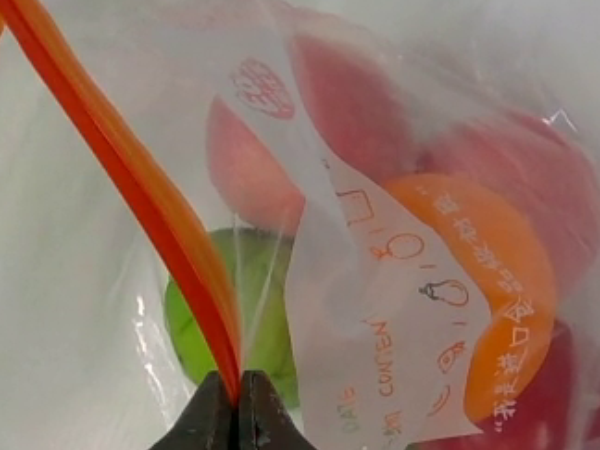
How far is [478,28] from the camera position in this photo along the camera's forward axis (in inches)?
13.54

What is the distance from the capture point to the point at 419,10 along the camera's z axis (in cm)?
35.3

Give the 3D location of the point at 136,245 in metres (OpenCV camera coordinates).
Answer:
(-0.086, 0.011, 0.378)

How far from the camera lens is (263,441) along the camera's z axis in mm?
101

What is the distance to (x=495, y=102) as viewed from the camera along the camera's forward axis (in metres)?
0.333

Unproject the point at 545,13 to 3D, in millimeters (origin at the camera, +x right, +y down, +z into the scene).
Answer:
(108, -93, 337)

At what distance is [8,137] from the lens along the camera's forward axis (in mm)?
405

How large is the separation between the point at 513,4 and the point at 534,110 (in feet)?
0.165

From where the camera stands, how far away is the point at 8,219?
0.400 meters

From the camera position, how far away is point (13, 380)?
0.384m

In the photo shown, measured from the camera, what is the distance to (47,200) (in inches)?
15.63

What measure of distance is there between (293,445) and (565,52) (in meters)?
0.280

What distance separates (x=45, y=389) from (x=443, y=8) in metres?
0.279

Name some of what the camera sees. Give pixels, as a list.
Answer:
- zipper strip [126, 160]
- fruits [478, 280]

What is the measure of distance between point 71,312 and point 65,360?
0.026m
